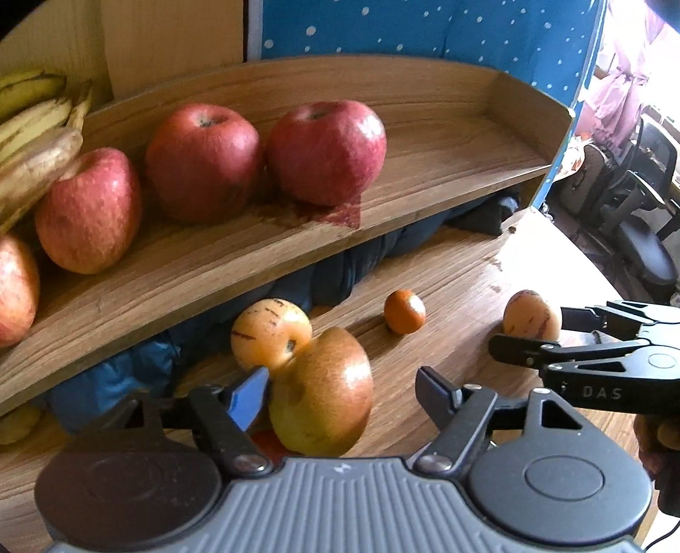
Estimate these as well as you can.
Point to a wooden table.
<468, 281>
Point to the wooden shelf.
<446, 141>
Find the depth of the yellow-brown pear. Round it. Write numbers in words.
Five inches
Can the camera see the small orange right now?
Yep
